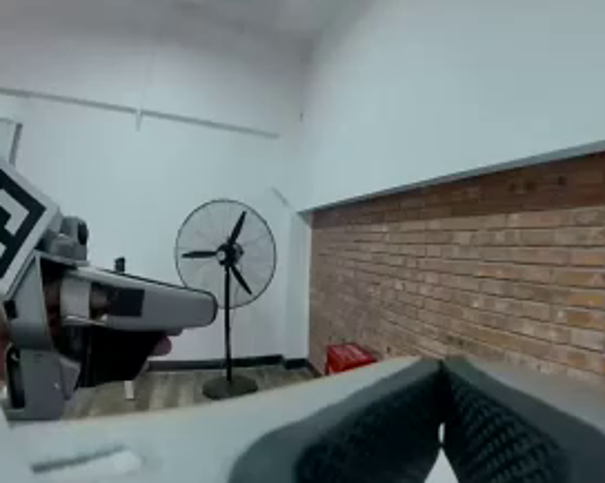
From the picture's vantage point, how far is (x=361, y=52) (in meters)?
1.974

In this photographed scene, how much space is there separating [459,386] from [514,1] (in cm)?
120.5

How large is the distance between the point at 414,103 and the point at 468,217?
563 mm

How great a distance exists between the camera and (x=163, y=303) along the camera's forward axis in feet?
0.800

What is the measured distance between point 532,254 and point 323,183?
5.680 ft

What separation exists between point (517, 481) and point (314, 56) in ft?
11.879

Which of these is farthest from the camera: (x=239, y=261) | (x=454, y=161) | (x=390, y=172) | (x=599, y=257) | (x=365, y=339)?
(x=239, y=261)

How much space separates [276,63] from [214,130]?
36.03 inches

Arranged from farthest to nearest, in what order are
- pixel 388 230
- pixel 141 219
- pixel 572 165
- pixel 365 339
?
pixel 141 219 > pixel 365 339 > pixel 388 230 > pixel 572 165

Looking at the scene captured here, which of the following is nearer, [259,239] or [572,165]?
[572,165]

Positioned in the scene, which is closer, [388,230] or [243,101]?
[388,230]

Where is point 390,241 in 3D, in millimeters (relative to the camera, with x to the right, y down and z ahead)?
(453, 6, 1760)

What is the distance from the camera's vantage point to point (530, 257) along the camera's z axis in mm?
879

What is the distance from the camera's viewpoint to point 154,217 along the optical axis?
2.998 m

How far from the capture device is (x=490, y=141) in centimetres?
88.5

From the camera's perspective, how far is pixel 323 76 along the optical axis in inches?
108.36

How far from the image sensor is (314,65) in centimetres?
308.1

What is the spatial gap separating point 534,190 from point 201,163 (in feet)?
9.183

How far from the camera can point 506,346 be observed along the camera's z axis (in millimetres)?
970

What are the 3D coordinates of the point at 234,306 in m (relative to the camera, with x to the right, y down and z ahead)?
(-0.510, 0.476, 2.683)

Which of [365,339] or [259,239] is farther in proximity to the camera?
[259,239]

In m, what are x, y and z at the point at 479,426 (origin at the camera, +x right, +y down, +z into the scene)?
(0.044, 0.054, 0.081)

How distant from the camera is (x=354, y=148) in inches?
76.37
